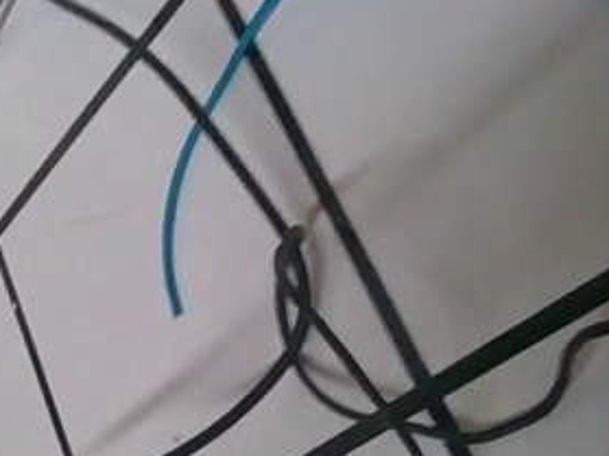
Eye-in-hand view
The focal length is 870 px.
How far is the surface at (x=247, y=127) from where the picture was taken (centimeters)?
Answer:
17.5 cm
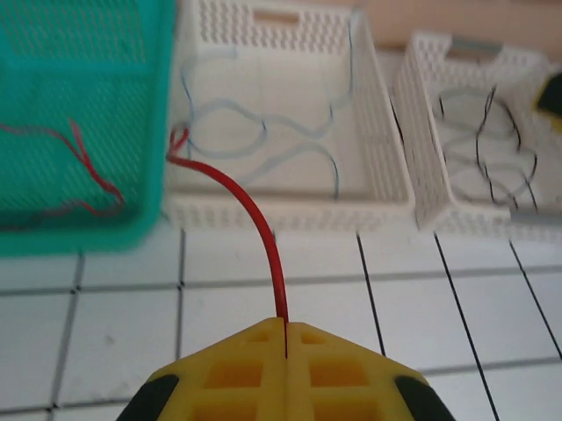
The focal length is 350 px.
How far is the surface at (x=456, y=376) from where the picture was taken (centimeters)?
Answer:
34.3 cm
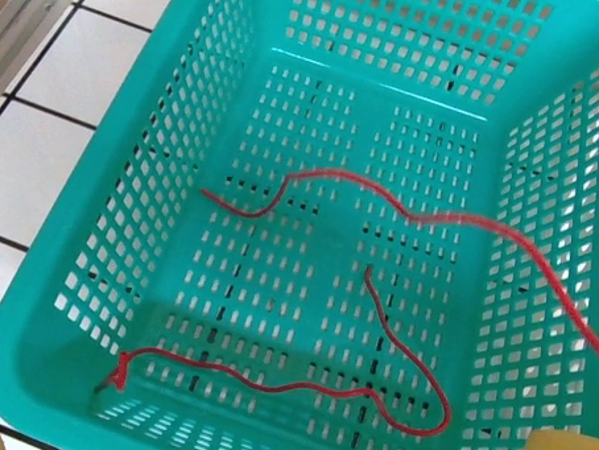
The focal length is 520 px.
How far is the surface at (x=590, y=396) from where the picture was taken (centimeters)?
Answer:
23.5 cm
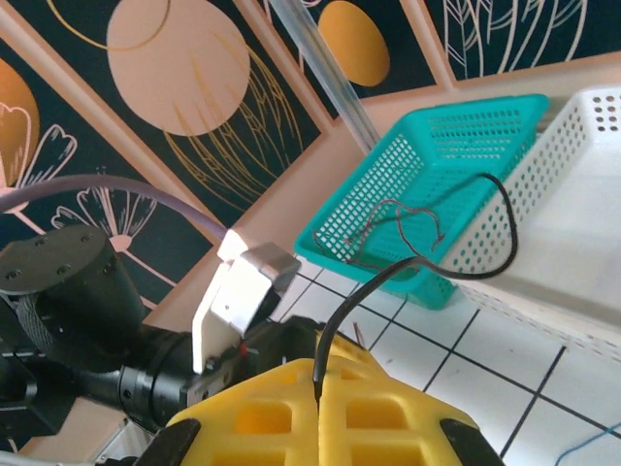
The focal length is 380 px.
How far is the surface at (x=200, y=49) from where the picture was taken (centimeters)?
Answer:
70.3 cm
